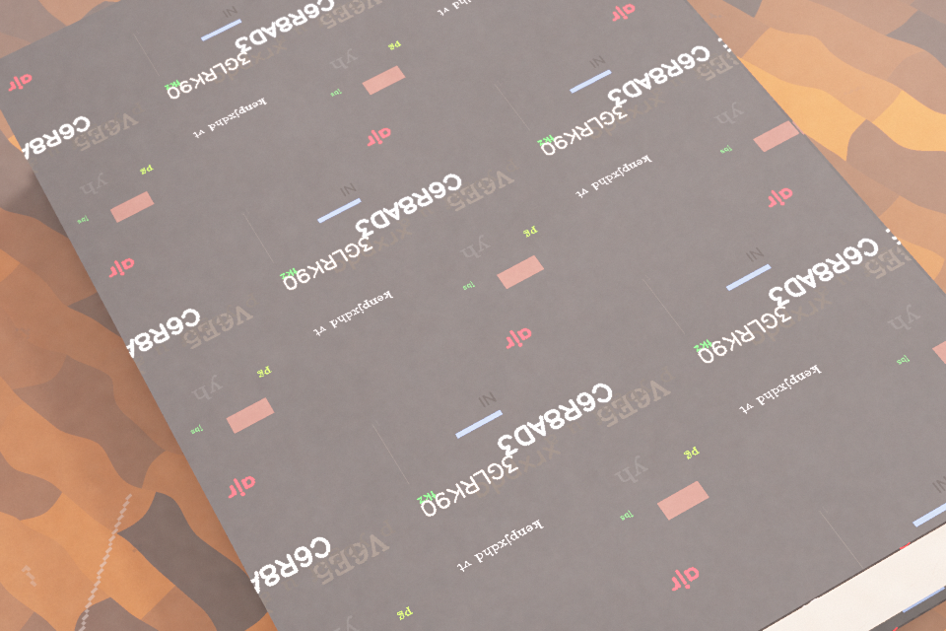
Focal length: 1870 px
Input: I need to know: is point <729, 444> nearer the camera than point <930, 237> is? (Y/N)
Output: Y
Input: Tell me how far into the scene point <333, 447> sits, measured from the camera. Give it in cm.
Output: 30.8 cm
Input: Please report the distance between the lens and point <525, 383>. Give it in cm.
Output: 31.0 cm
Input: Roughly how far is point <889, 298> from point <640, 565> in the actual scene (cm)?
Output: 6.3 cm
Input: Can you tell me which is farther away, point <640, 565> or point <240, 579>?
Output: point <240, 579>
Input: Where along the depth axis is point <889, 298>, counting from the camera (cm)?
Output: 31.0 cm
